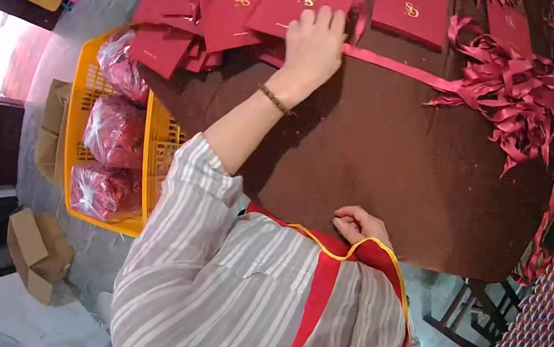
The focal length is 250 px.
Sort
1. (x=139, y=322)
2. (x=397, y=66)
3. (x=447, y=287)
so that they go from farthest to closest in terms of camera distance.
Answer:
(x=447, y=287) → (x=397, y=66) → (x=139, y=322)

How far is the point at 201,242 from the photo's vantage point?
0.246m

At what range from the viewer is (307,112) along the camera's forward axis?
408 mm

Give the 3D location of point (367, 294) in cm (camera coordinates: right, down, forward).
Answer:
(9.4, 12.9, 23.2)

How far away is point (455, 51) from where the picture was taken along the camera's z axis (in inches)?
13.53

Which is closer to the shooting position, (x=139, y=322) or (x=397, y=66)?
(x=139, y=322)

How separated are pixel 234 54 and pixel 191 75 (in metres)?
0.092

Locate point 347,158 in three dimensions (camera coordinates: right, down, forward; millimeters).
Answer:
(118, -25, 406)

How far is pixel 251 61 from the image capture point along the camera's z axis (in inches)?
16.27

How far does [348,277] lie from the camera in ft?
0.778

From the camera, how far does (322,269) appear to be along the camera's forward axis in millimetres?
225

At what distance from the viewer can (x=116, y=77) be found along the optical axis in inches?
22.54

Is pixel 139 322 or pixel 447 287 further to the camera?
pixel 447 287

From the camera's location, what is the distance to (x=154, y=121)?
63.7 cm

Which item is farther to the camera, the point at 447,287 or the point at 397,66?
the point at 447,287

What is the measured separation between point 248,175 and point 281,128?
0.332ft

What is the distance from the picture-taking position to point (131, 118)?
0.668m

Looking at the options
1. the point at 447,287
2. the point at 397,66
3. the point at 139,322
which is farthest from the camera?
the point at 447,287

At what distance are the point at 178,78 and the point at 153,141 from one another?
276 mm

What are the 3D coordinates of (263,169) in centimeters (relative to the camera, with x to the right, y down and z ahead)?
(-2.3, -0.6, 43.9)

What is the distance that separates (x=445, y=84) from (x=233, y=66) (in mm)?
386

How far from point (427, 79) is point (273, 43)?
0.282m

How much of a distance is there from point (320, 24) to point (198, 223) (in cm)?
29.0
